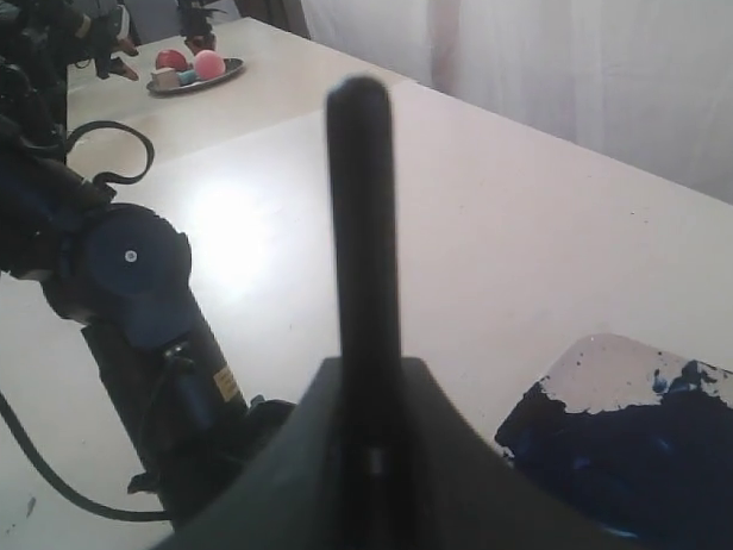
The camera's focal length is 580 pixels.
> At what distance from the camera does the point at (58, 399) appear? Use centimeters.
56.0 centimeters
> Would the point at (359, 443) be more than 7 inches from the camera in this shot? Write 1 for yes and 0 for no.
0
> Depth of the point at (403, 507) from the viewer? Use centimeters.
10.2 centimeters
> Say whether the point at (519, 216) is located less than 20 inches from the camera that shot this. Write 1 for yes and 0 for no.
0
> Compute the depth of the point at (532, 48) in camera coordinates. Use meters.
0.952 meters
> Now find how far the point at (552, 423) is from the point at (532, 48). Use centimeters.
72.8 centimeters
